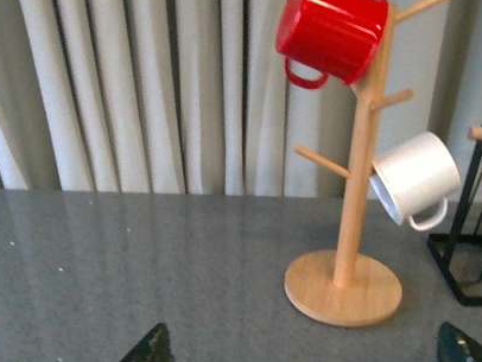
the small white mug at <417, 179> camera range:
43.9 cm
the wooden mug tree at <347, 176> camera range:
45.1 cm
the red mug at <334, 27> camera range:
35.9 cm
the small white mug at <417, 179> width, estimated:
7.9 cm
